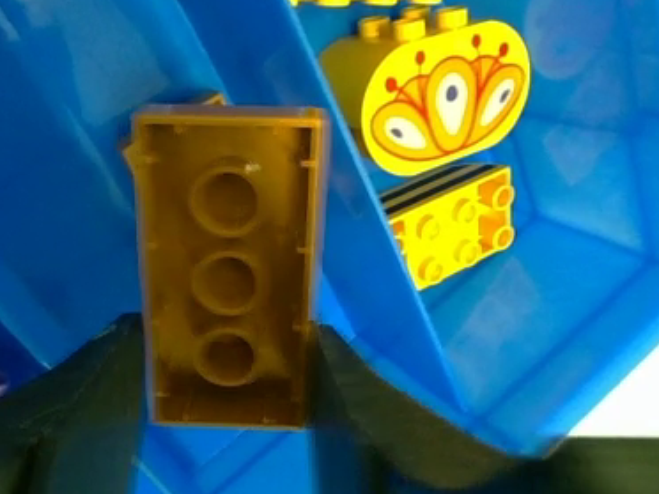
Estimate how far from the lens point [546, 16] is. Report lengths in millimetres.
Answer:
206 millimetres
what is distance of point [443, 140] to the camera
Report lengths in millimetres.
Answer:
212 millimetres
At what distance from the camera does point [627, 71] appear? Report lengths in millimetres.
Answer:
198 millimetres
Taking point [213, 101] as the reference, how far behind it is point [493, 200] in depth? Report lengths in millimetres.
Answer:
59 millimetres
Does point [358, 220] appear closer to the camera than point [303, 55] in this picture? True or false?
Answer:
False
